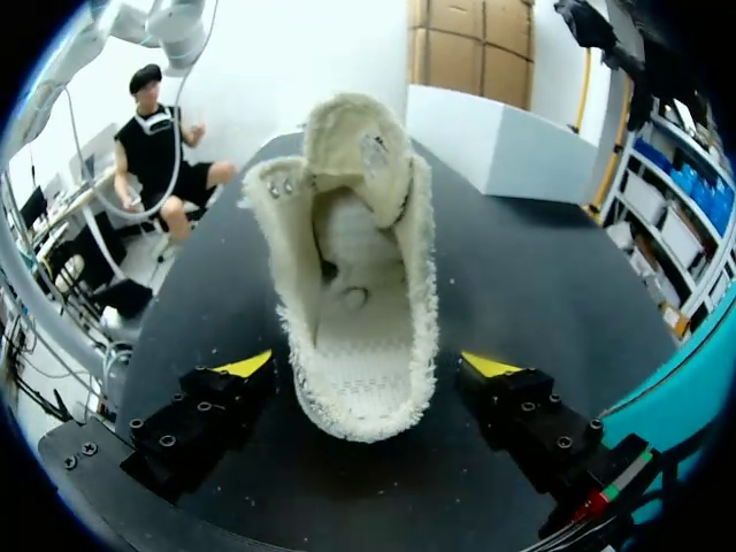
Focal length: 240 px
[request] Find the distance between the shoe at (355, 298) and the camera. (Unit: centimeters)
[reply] around 17.0 cm
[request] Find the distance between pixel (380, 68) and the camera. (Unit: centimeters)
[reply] around 101.6 cm
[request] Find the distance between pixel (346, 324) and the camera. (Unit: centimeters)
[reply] around 15.5 cm
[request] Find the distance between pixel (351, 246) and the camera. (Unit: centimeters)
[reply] around 20.2 cm
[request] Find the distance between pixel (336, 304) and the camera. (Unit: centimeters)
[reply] around 16.7 cm
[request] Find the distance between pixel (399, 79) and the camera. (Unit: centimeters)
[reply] around 107.1 cm
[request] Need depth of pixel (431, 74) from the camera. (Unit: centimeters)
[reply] around 94.6 cm
